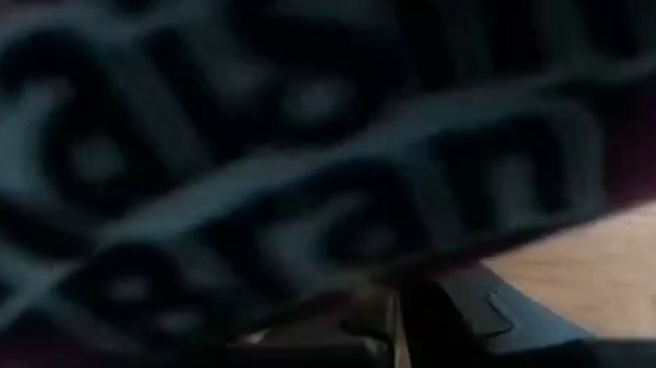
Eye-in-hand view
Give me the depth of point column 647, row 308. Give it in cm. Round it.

10

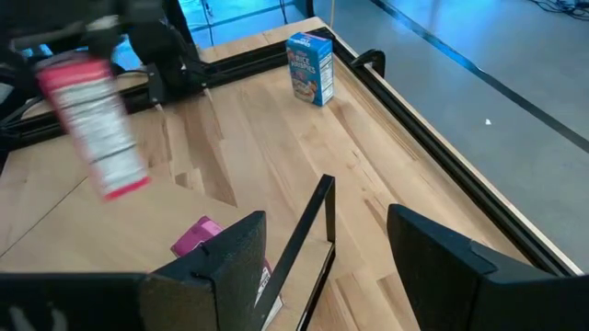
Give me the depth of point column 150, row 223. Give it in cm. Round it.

41

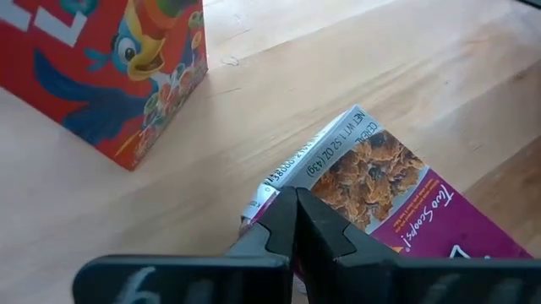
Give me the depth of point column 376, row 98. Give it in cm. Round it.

15

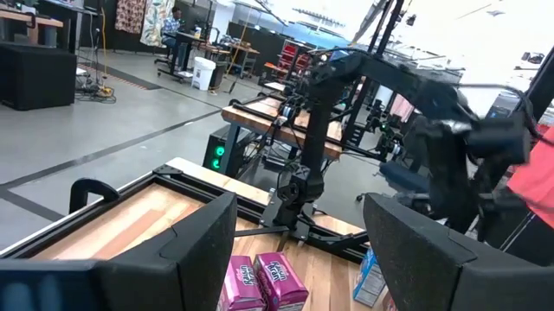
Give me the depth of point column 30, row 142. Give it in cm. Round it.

229

